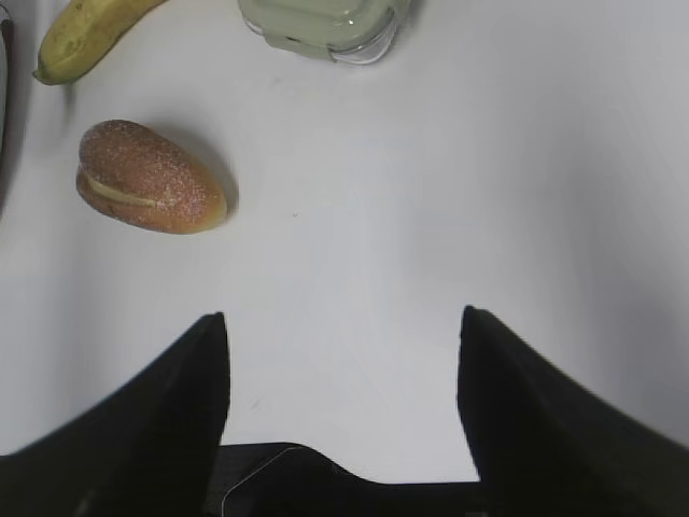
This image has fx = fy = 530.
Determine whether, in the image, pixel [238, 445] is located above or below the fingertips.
below
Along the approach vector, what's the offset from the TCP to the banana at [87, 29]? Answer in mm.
330
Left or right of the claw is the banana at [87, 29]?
left
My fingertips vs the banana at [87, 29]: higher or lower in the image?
lower
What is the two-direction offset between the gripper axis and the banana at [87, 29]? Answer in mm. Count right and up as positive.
(-182, 51)
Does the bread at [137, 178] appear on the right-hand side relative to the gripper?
nope
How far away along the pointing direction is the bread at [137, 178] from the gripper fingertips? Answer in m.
0.211
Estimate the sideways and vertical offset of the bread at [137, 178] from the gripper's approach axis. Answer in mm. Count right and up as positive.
(-120, -26)
